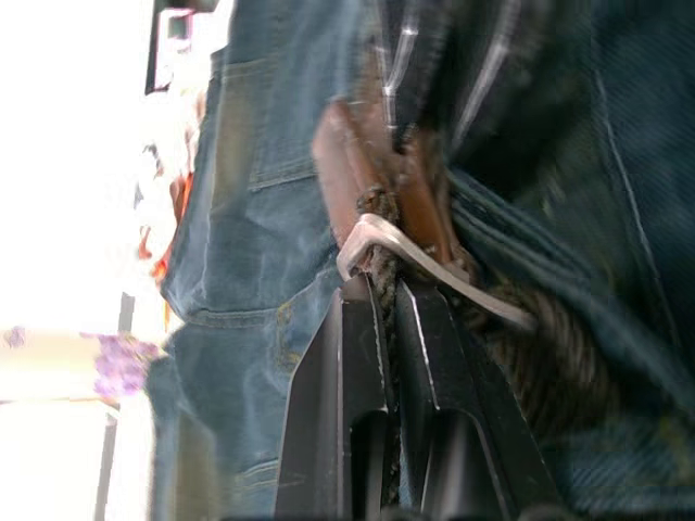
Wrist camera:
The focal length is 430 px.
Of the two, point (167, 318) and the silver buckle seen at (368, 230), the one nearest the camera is the silver buckle seen at (368, 230).
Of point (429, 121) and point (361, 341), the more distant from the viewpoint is point (429, 121).
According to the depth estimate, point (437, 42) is 9 cm from the camera.
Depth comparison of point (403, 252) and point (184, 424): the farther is point (184, 424).
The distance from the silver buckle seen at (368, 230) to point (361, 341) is 3 cm.
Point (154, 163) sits 47 cm from the camera.
